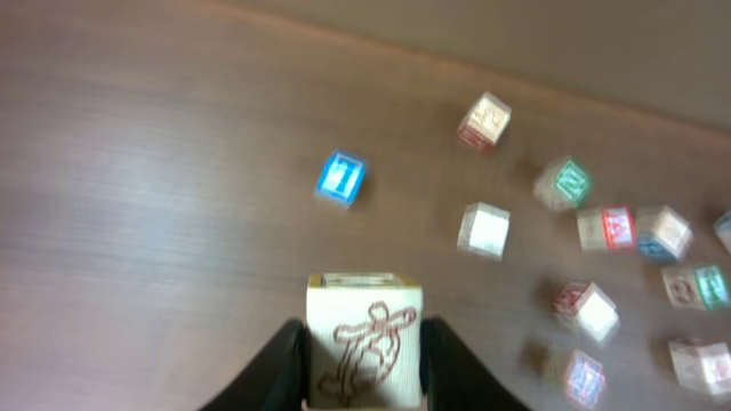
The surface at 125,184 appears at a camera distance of 30 cm.
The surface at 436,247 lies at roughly 32 cm from the camera.
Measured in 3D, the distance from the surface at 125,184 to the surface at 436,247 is 26 cm.
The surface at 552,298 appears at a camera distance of 33 cm.
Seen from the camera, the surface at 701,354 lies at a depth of 31 cm.
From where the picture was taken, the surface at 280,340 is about 8 cm away.
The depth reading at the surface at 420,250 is 32 cm.
